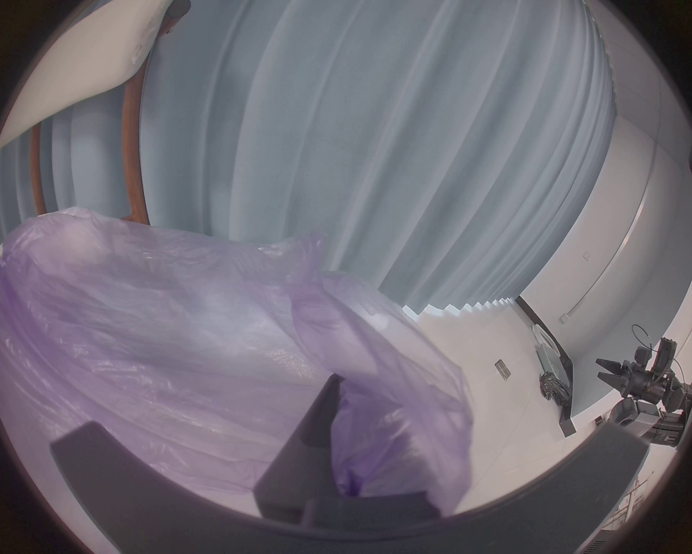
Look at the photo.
farther from viewpoint pixel (367, 266) vs pixel (452, 281) - pixel (452, 281)
farther from viewpoint pixel (482, 396) vs pixel (184, 199) - pixel (482, 396)
pixel (466, 154) depth (from camera) - 15.6 inches
